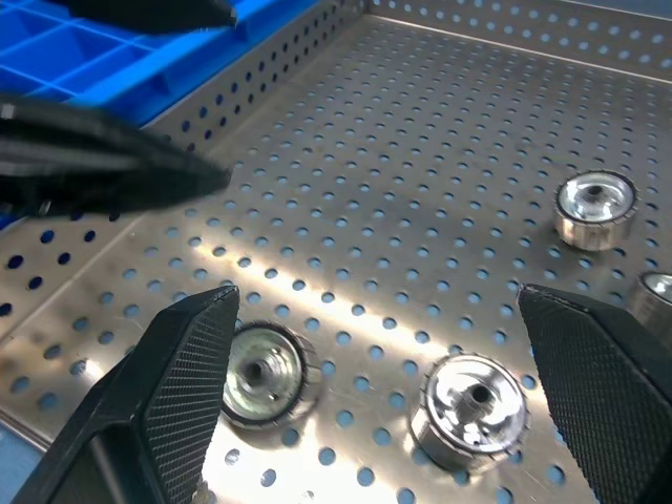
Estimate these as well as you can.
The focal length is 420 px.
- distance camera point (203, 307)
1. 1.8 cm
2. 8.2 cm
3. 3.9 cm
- 2
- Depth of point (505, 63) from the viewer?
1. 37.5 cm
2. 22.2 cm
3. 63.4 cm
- 1
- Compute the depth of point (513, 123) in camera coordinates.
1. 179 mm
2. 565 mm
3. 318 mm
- 3
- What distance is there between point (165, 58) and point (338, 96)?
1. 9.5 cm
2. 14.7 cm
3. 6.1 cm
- 2
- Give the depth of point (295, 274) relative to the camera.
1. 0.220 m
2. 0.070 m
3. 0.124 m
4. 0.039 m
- 1
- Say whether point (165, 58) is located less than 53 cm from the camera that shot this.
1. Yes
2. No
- 1
